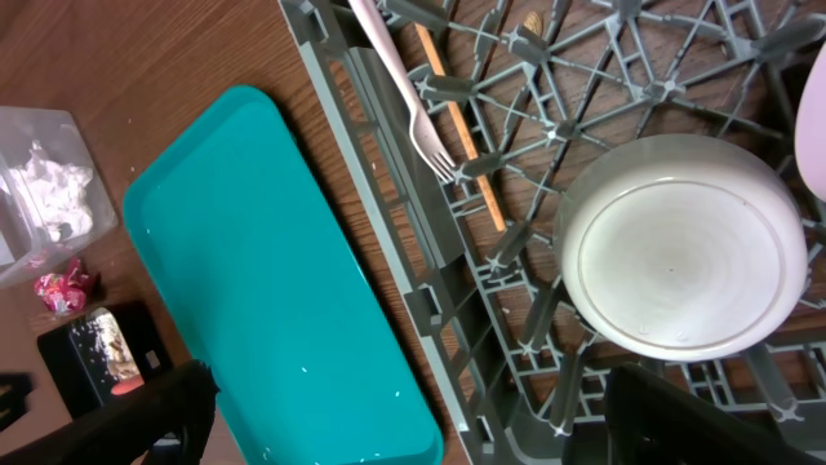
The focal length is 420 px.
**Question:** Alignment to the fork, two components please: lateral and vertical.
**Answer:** 0.011 m to the right, then 0.005 m up

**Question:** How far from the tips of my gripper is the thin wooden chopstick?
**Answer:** About 0.247 m

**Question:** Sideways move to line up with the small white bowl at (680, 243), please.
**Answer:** 0.121 m to the right

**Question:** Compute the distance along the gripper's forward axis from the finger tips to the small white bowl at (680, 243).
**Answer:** About 0.097 m

